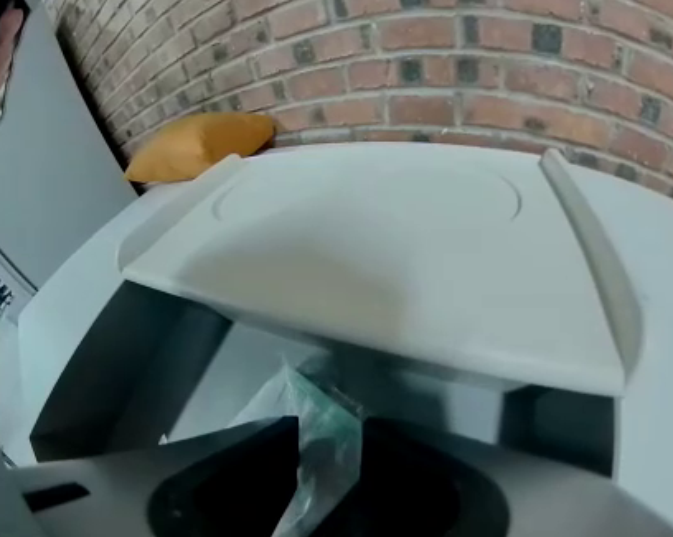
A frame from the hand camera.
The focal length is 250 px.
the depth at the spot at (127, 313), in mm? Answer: Approx. 129 millimetres.
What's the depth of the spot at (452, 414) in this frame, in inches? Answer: Approx. 4 inches.
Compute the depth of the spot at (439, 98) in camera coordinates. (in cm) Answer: Approx. 34 centimetres.
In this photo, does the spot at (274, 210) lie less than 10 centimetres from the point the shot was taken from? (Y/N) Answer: N.
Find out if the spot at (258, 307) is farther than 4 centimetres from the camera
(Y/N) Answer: Y.
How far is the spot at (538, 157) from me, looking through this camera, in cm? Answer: Approx. 13 centimetres.
